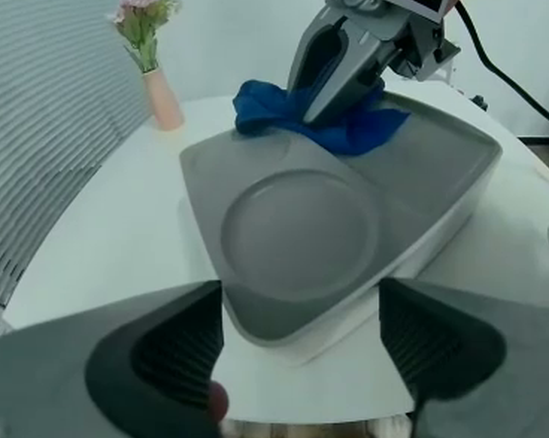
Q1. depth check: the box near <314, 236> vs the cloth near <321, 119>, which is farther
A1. the cloth

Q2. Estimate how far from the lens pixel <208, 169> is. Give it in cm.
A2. 18.2 cm, roughly.

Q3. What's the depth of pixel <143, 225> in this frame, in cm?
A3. It's roughly 28.0 cm from the lens.

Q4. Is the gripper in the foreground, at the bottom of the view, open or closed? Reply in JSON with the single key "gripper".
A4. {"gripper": "open"}

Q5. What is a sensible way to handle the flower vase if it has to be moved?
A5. grip its body gently and keep it level

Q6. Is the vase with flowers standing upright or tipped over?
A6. upright

